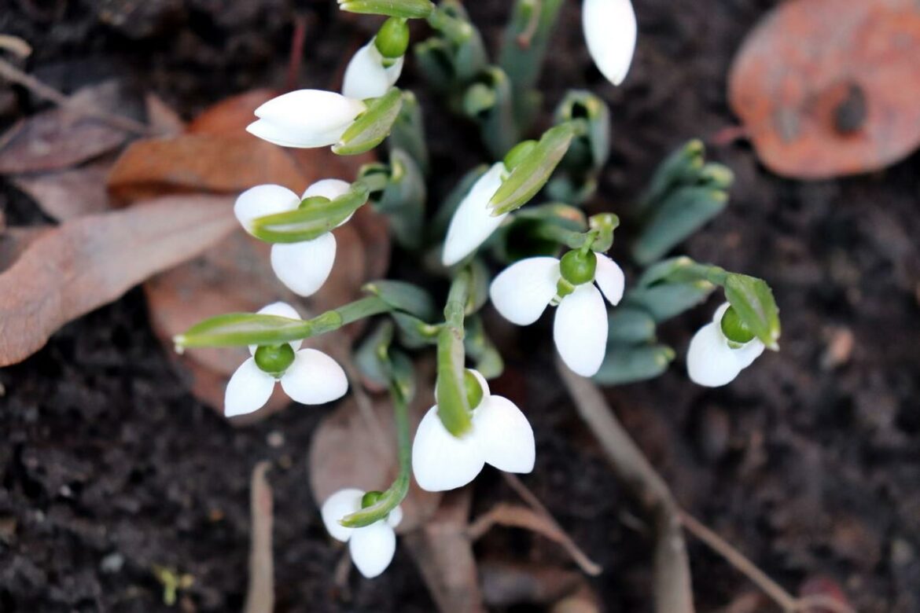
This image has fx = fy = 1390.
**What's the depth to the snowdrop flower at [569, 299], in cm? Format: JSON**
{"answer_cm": 26.6}

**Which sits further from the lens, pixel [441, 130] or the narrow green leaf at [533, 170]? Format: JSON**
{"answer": "pixel [441, 130]"}

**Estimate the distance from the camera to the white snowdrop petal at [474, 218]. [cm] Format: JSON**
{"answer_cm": 27.4}

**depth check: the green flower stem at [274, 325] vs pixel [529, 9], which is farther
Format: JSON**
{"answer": "pixel [529, 9]"}

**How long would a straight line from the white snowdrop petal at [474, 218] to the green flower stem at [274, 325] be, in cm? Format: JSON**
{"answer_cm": 4.7}

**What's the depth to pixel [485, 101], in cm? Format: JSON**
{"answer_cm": 33.4}

